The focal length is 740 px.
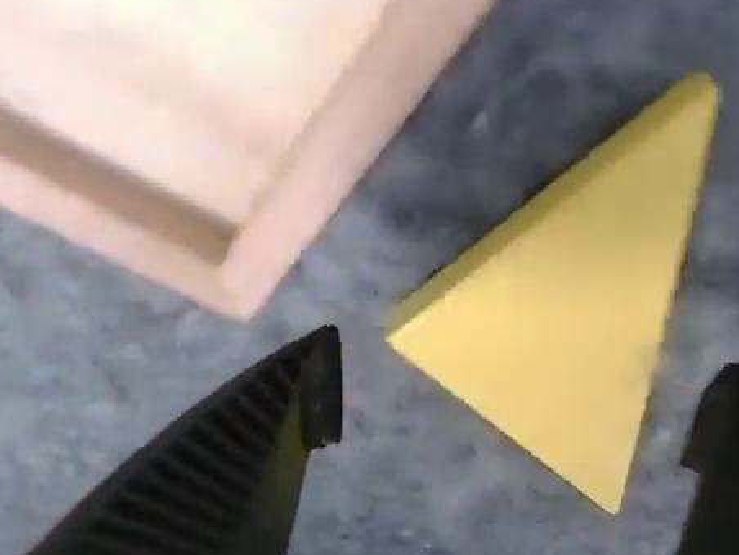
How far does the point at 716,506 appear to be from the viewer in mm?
89

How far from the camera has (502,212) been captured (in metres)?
0.129

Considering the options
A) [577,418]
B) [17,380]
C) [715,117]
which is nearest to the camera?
[715,117]

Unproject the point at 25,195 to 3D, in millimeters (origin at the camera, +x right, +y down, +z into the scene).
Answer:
(-57, -14, 122)

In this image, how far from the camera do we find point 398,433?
16.5 cm

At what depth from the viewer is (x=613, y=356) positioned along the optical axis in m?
0.131

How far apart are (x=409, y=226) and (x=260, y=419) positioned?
45 millimetres

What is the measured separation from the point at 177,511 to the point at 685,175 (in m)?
0.083

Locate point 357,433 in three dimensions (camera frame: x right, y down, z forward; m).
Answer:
(-0.003, 0.034, 0.167)

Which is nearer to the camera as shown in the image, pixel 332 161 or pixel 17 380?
pixel 332 161

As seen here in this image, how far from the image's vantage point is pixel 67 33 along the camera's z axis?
112 millimetres

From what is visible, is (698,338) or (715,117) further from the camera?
(698,338)

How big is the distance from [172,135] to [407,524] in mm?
112

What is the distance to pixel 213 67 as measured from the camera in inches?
4.48

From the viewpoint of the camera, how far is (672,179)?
110 mm

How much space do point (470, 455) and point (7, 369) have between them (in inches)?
4.04

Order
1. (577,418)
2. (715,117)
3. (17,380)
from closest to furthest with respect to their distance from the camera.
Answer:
(715,117) → (577,418) → (17,380)

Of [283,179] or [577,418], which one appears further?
[577,418]

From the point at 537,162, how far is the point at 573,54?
19 millimetres

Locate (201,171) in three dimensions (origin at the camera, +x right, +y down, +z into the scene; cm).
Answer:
(-2.9, -1.8, 12.6)

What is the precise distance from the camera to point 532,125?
119mm

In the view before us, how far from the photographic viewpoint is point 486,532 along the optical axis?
183 mm

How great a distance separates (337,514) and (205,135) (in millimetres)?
105
